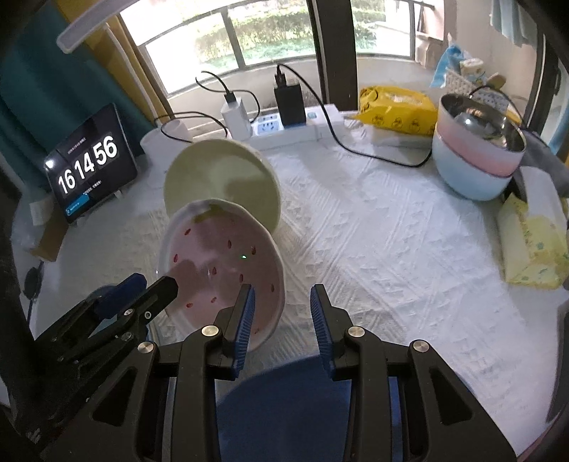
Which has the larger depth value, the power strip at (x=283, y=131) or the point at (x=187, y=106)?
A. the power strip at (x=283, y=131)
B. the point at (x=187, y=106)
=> B. the point at (x=187, y=106)
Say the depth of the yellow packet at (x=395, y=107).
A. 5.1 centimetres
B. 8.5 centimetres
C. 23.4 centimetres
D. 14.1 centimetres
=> C. 23.4 centimetres
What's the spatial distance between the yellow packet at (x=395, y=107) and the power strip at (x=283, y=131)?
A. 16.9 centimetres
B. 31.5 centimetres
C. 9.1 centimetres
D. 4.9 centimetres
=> A. 16.9 centimetres
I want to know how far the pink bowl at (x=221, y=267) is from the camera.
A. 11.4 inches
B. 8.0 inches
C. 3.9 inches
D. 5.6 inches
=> B. 8.0 inches
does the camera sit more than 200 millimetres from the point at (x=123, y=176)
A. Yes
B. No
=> A. Yes
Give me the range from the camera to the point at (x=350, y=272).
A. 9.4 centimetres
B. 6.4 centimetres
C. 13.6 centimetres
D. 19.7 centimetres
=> D. 19.7 centimetres
